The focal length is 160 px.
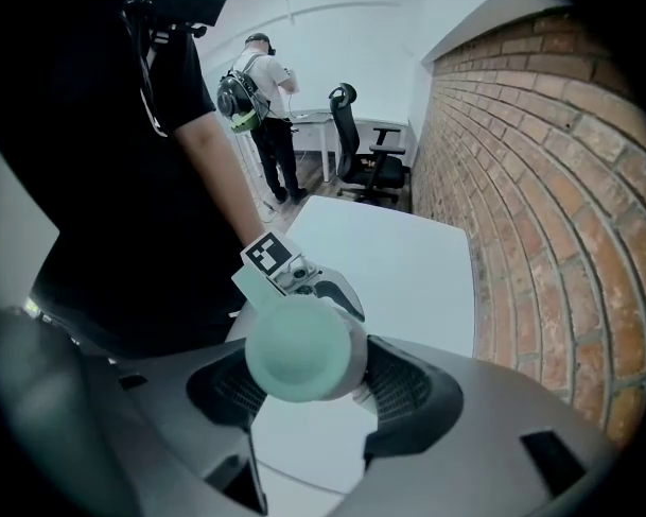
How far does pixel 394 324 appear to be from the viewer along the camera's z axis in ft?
1.105

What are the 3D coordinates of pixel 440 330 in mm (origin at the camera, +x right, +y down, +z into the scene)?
(280, 171, 310)

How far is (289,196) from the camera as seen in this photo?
1.797 m

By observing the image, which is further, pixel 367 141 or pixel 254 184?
pixel 254 184

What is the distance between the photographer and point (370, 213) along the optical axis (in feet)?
1.735

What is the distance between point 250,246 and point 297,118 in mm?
2021

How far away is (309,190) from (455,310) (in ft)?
6.064

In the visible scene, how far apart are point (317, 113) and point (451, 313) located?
7.435 feet

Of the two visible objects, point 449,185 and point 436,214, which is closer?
point 449,185

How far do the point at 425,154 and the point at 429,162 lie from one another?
24.6 centimetres

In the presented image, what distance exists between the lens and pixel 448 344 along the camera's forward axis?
0.290 metres

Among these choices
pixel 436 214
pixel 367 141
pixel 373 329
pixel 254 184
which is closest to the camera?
pixel 373 329

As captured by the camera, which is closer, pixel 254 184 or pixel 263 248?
pixel 263 248

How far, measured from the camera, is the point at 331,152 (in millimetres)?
2167

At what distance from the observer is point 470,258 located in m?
0.395

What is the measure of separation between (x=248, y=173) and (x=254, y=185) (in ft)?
1.423

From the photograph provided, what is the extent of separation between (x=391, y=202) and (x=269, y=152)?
1323mm

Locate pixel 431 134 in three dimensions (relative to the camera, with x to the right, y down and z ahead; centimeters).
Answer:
(93.8, -107.9, 102.6)

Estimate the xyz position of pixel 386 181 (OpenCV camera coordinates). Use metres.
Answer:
(0.507, -0.618, 1.154)

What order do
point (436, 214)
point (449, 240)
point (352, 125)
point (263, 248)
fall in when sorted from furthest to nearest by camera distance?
point (352, 125), point (436, 214), point (449, 240), point (263, 248)

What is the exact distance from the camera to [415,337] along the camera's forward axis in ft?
1.029

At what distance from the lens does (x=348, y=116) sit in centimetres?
100.2

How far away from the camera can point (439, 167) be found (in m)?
0.795
